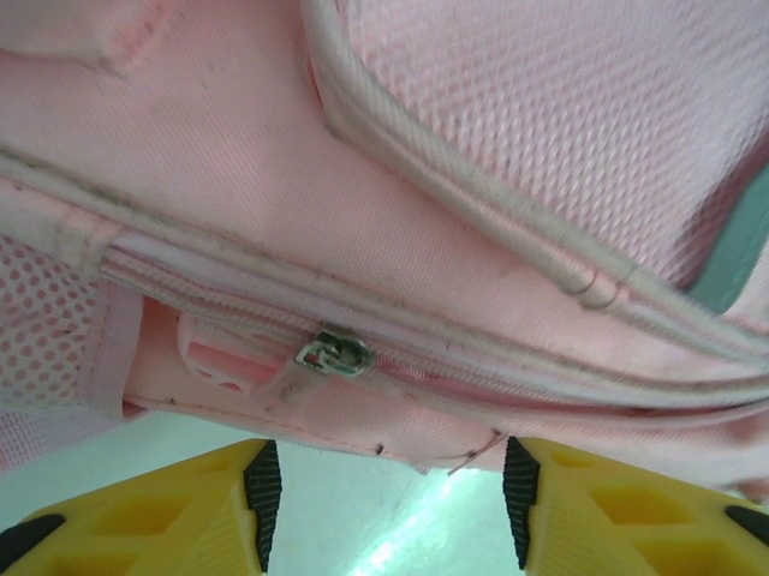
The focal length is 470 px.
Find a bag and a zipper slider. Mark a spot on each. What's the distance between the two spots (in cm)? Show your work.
Bag: pixel (410, 231), depth ≈ 9.0 cm
Zipper slider: pixel (334, 351), depth ≈ 9.6 cm
Offset across the image ≈ 2.8 cm
Depth offset = 9.6 - 9.0 = 0.6 cm
Distance = sqrt(offset across the image^2 + depth offset^2) = sqrt(2.8^2 + 0.6^2) = 2.9 cm
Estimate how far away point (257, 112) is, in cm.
8.6
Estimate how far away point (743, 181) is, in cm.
8.5
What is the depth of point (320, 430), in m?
0.125
